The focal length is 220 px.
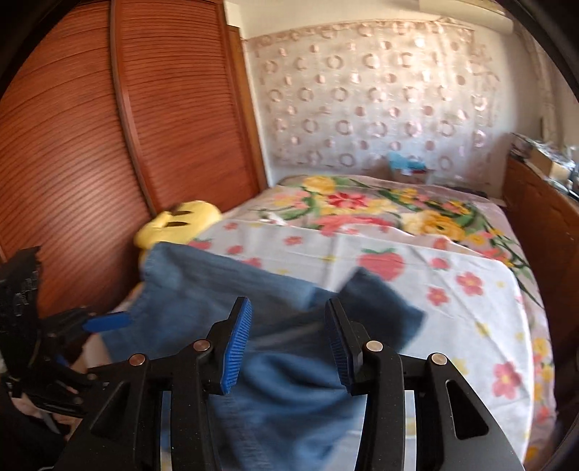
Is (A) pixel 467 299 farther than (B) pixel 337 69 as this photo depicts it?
No

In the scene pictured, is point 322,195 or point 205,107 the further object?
point 322,195

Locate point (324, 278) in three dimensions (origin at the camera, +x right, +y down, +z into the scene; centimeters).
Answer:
(6.0, 4.4, 34.8)

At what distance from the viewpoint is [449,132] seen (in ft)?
4.389

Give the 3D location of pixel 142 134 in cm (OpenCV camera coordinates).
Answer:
(-57.1, -45.8, 69.9)

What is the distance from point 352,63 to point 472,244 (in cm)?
167.1

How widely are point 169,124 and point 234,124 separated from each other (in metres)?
0.452

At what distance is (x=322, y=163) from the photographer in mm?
2074

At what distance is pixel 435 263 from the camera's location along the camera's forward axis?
1.099 ft

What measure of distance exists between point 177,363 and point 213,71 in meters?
1.346

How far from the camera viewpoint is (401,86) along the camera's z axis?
1326 mm

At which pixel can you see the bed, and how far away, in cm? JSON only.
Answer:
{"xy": [470, 290], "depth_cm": 26.9}

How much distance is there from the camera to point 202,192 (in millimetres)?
1060

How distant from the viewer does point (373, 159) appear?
1824 mm

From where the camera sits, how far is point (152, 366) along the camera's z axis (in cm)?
6.5

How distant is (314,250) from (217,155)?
943 millimetres

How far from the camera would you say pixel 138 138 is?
0.687m

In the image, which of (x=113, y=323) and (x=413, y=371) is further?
(x=113, y=323)
